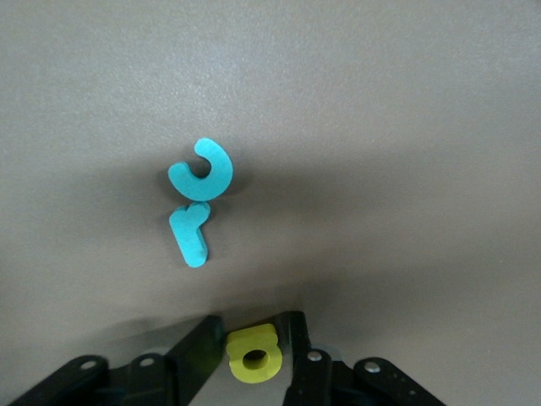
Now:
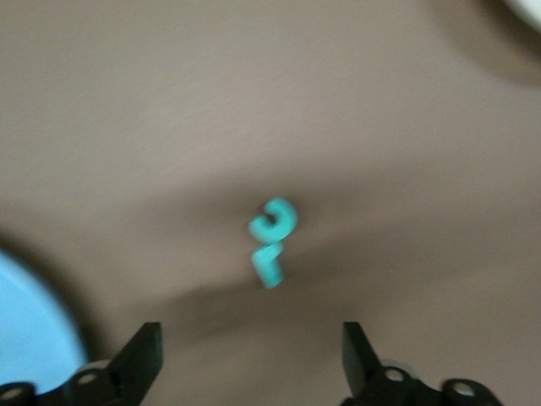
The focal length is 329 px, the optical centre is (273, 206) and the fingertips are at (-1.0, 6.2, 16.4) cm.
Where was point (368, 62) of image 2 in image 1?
out of view
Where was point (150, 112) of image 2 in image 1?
out of view
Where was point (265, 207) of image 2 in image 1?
[195, 146]
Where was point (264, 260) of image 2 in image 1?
[187, 225]
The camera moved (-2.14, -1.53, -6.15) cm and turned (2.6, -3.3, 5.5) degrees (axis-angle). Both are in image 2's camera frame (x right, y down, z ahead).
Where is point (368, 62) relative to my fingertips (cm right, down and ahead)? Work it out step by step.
Same point in image 1: out of view, so can't triangulate
Depth by eye ≈ 19.1 cm
Right of the camera ≈ 5.6 cm
Down from the camera ≈ -8.5 cm
Offset = (right, down, depth) - fingertips = (5.6, -8.5, 19.1) - (-1.0, 6.2, 16.4) = (6.6, -14.7, 2.7) cm
Between the fingers? no
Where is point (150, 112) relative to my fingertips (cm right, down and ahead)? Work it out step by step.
Same point in image 1: out of view, so can't triangulate
Depth by eye ≈ 18.6 cm
Right of the camera = (x - centre x) · depth / focal length = (150 - 273) · 18.6 / 329 = -7.0 cm
Down from the camera = (y - centre y) · depth / focal length = (112 - 206) · 18.6 / 329 = -5.3 cm
Offset = (right, down, depth) - fingertips = (-7.0, -5.3, 18.6) - (-1.0, 6.2, 16.4) = (-6.0, -11.5, 2.2) cm
Between the fingers? no
